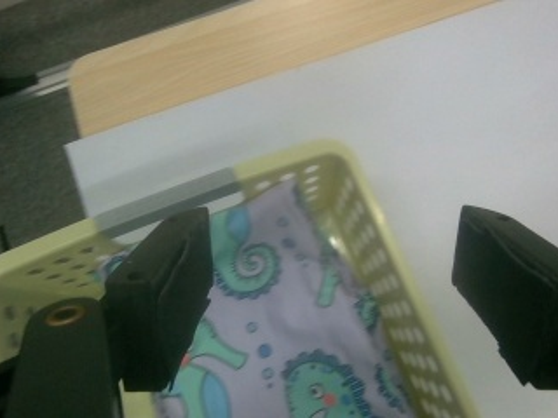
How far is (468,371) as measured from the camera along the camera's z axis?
0.246 meters

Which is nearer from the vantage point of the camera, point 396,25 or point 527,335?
point 527,335

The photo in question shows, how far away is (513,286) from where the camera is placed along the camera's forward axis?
0.075m

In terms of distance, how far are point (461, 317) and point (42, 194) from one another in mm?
1073

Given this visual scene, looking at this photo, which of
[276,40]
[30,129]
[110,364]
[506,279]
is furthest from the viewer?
[30,129]

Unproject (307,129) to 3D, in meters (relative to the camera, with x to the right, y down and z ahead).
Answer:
(0.023, -0.064, 0.304)

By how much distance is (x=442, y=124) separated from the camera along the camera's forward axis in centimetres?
30.1

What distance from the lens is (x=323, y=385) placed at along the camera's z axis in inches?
8.85

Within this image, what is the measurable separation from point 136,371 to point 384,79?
0.305m

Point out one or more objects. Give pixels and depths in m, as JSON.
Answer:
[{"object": "cloth", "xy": [292, 347], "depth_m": 0.231}]

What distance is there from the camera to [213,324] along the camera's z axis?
237 millimetres

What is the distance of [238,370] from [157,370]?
173 millimetres

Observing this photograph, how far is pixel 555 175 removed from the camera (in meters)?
0.284

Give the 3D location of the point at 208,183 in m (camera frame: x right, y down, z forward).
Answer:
(-0.038, -0.014, 0.206)

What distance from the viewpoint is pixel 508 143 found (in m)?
0.293

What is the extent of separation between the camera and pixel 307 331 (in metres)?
0.230

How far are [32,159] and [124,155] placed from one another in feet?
3.048

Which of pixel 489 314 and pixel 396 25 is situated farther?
pixel 396 25
